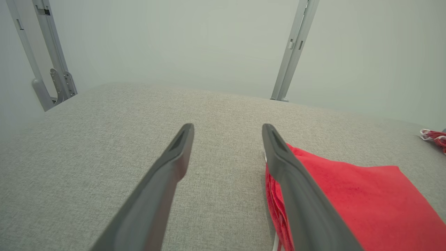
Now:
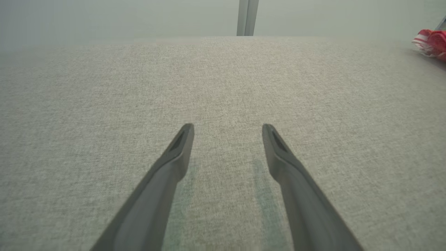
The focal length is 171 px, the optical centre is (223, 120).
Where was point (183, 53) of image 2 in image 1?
[239, 108]
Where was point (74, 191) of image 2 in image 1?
[189, 166]
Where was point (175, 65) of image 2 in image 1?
[234, 115]
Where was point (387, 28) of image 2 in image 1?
[409, 109]
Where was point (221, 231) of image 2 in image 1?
[254, 199]
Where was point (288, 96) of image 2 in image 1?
[300, 148]
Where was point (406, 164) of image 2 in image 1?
hidden
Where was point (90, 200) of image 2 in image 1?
[197, 172]
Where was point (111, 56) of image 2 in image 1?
[197, 102]
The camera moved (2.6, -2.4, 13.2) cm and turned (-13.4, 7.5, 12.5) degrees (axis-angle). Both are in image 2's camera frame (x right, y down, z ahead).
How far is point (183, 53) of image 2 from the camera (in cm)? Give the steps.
Match in image 1: (239, 108)
Lens distortion: small
Without the rotation = (239, 108) rotated by (13.4, -7.5, -12.5) degrees = (209, 66)
Shift in x = 209 - 183 = 26 px
Pixels from centre = 209 - 223 = -14 px
Depth = (focal length · move right - pixels from centre · move ahead) / shift = (171 · 2.6 - (-14) · 13.2) / 26 = (444.6 - (-184.8)) / 26 = 629.4 / 26 = 24.2 cm
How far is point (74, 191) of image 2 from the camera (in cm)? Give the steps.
Match in image 1: (189, 166)
Lens distortion: too large to triangulate
Depth by eye ≈ 10.1 cm
